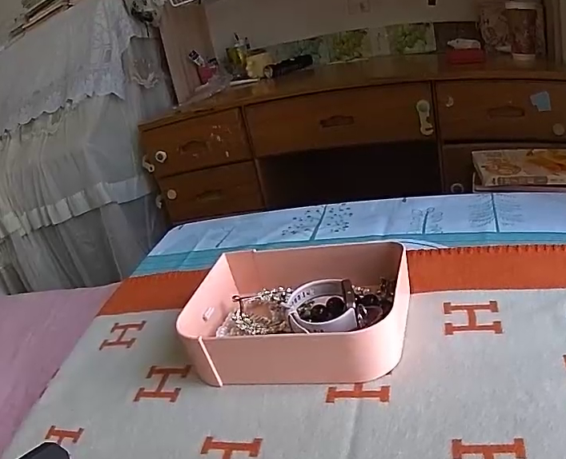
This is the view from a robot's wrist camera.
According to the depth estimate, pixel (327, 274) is 46 cm from the camera.
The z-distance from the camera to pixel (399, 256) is 42 cm.
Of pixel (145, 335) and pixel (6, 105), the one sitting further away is pixel (6, 105).
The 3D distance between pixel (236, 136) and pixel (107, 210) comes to 48 cm.
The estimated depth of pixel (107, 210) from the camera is 150 cm.
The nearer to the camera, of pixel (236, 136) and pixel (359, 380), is pixel (359, 380).
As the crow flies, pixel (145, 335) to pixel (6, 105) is 160 cm.
